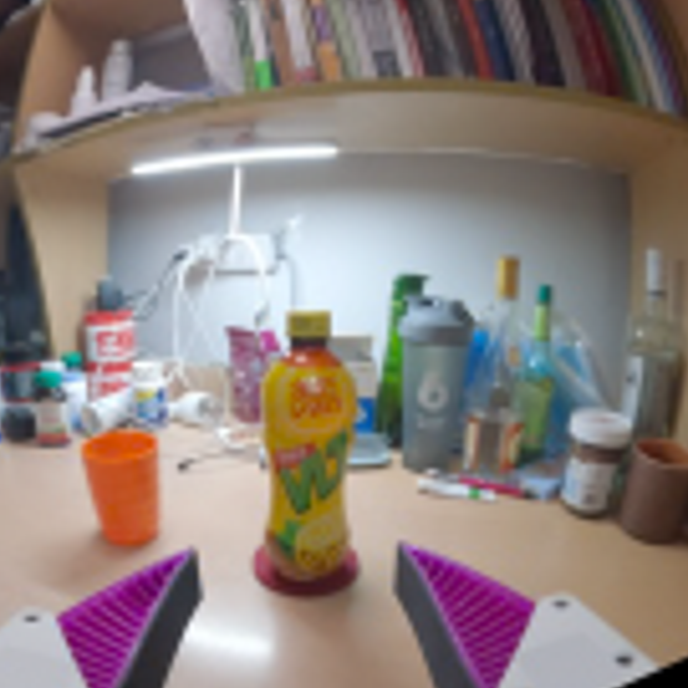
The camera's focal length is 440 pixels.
Judging from the image, how far is the point at (486, 654) from the point at (318, 257) (inches)? Tell me briefly.

32.4 inches or so.

Judging from the image, how far is the point at (410, 12) from the point at (588, 501) (inches)? Tell me briefly.

24.4 inches or so.

Judging from the image, how far is the point at (216, 527) from the point at (527, 73) (inches)? Tell me briefly.

23.3 inches or so.

Say which is more distant from the camera: the point at (318, 257) or the point at (527, 73). Answer in a sentence.

The point at (318, 257) is deeper.

Say the depth of the point at (588, 501). Report lengths in inches. Tell me briefly.

Depth: 16.7 inches.

Depth to the point at (216, 527), please. Report lengths in inches. Tell me briefly.

Estimated at 15.8 inches.

